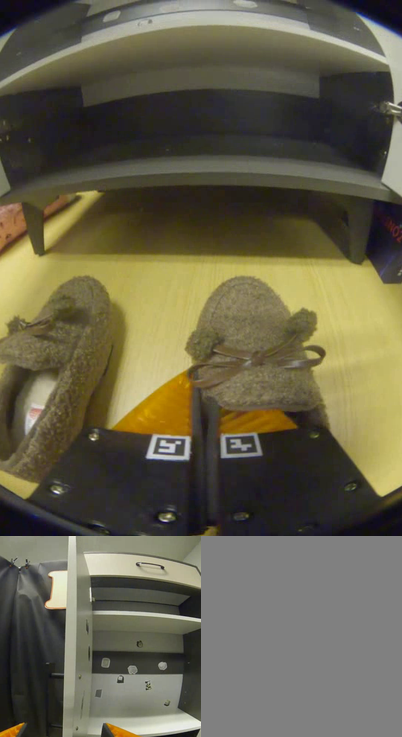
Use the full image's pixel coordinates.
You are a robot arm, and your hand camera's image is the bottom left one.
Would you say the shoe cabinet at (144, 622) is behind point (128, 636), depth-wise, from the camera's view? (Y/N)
N
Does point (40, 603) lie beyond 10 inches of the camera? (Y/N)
Y
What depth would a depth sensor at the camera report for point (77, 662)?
Looks like 7.6 inches.
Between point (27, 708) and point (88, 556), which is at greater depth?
It would be point (27, 708).
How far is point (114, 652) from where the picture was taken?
It's about 27.6 inches away.
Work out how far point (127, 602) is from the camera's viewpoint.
It's 28.9 inches away.
